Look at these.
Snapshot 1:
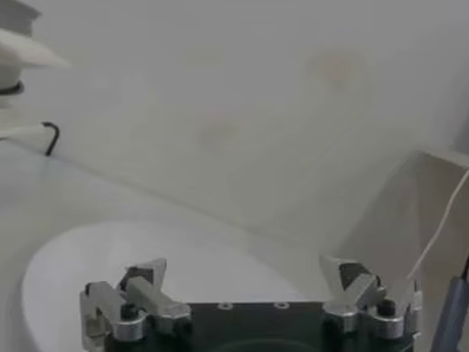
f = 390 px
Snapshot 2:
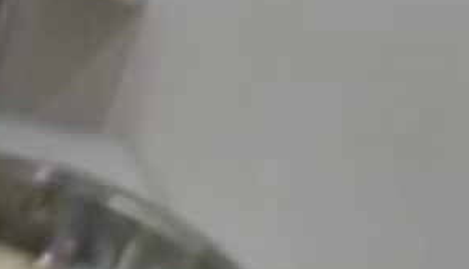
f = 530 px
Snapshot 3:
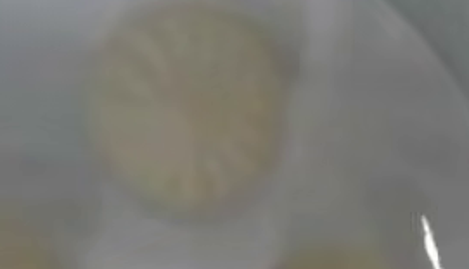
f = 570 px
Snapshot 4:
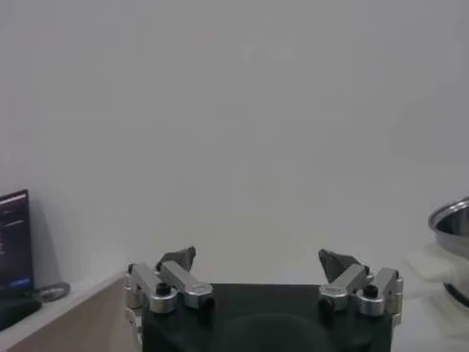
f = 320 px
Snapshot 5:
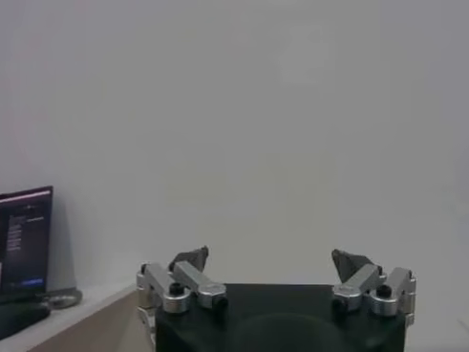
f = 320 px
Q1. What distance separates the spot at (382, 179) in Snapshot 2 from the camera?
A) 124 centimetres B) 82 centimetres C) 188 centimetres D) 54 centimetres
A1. D

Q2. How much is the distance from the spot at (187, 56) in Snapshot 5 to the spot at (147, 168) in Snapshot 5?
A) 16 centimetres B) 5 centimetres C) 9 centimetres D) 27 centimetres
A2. D

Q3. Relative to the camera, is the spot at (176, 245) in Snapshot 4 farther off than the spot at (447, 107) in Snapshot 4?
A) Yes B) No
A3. A

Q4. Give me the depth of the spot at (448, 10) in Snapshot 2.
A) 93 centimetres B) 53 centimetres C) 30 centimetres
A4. B

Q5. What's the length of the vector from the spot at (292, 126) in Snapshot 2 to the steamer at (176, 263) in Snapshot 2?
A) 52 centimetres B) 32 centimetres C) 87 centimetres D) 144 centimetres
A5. B

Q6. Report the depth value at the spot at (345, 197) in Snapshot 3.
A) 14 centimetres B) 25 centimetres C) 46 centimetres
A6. B

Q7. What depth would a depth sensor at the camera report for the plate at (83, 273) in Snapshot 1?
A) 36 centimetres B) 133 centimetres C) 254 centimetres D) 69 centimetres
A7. A

